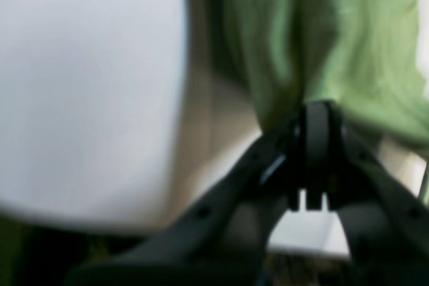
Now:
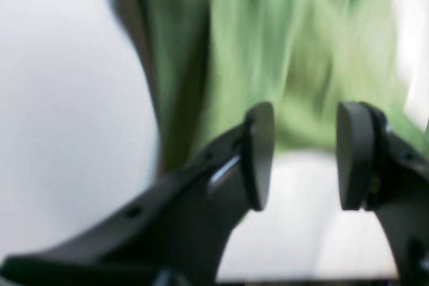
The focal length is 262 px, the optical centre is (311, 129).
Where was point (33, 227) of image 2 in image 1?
[10, 176]
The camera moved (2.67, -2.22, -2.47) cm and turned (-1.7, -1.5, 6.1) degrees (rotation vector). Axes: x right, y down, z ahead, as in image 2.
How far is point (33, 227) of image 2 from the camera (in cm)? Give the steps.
Match in image 1: (10, 176)
Lens distortion: too large to triangulate
Estimated depth ~ 13.5 cm
